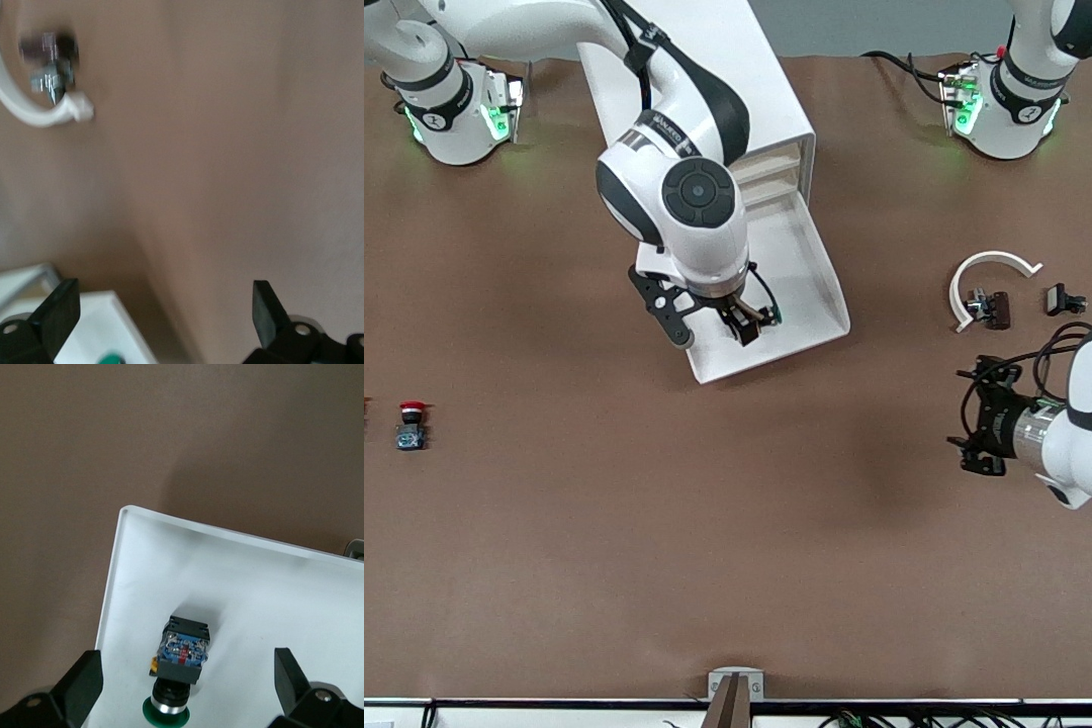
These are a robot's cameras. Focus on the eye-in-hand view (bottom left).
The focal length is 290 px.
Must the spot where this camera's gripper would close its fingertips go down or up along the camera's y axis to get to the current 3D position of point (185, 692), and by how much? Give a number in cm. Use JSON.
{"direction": "down", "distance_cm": 5.7}

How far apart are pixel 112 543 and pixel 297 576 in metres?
0.182

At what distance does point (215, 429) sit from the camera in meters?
0.285

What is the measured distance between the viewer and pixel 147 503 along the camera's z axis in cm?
29.9

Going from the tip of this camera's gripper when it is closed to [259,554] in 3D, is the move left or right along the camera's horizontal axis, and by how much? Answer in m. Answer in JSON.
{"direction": "right", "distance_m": 0.058}

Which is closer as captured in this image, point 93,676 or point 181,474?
point 93,676

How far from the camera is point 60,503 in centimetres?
30.0

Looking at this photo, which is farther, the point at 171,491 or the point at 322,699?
the point at 171,491

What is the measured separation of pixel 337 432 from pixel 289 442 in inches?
2.02

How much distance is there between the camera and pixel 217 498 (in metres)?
0.297

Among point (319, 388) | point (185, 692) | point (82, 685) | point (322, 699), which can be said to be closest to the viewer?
point (322, 699)

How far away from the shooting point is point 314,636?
24.3 centimetres

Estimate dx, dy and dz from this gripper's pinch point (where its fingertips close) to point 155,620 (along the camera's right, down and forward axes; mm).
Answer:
(-25, 2, 82)

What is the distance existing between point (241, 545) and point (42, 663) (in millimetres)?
259

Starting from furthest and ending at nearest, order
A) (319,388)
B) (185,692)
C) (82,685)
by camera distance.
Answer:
(319,388), (185,692), (82,685)

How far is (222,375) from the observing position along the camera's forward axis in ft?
0.903

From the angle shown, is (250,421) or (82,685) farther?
(250,421)

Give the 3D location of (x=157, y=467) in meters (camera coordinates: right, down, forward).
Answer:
(-0.023, -0.077, 0.292)

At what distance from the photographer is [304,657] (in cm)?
24.8

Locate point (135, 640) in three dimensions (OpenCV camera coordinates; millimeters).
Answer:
(-39, 79, 250)

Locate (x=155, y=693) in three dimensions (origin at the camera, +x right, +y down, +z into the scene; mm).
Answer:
(-21, 118, 235)

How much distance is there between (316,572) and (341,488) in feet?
0.382

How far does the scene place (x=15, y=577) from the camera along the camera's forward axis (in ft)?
1.034

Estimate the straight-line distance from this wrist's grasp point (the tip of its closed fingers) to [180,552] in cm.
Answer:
8.9

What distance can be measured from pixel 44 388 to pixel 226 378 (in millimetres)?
169

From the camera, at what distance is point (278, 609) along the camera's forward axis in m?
0.240

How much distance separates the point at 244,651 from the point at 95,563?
0.172m
